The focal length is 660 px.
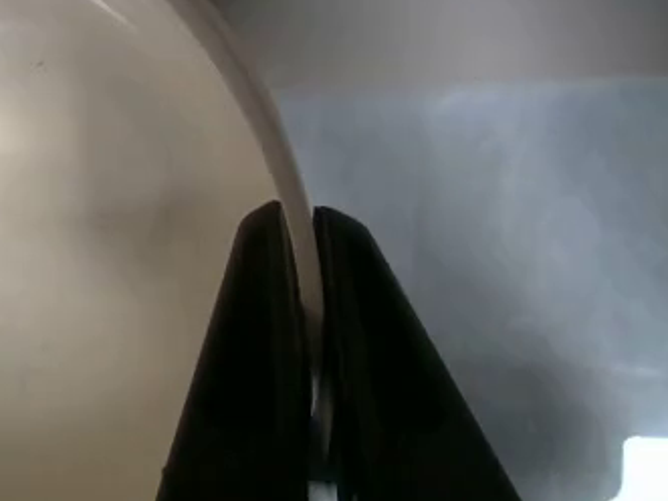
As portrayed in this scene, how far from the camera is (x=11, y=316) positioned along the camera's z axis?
0.160 metres

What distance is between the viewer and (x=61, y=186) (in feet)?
0.516

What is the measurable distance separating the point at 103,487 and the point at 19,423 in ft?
0.092

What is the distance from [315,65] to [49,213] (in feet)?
1.327

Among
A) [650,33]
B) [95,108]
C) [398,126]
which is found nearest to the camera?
[95,108]

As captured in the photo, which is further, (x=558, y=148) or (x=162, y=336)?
(x=558, y=148)

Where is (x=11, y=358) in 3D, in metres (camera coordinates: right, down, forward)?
(-0.081, 0.027, 0.157)

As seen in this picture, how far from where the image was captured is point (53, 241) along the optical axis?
160 millimetres

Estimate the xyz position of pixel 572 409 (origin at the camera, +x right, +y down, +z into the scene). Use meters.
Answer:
(0.217, 0.146, 0.642)

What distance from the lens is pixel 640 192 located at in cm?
61.5

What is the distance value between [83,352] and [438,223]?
522mm

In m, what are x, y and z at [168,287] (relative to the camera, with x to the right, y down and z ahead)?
(-0.040, 0.009, 0.156)

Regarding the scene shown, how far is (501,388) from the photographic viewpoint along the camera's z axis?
654mm

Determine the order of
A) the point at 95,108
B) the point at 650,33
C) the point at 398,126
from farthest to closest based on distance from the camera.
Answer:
the point at 398,126, the point at 650,33, the point at 95,108

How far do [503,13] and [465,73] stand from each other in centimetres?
5.0

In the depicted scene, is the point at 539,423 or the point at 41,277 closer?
the point at 41,277

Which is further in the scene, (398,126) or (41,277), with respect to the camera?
(398,126)

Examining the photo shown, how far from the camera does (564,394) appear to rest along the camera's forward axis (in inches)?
25.28

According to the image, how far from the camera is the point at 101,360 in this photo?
15.8 centimetres

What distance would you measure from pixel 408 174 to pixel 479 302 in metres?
0.139

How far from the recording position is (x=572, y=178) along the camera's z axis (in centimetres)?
62.6

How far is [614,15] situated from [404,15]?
14.6 centimetres

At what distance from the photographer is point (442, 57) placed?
0.515 meters
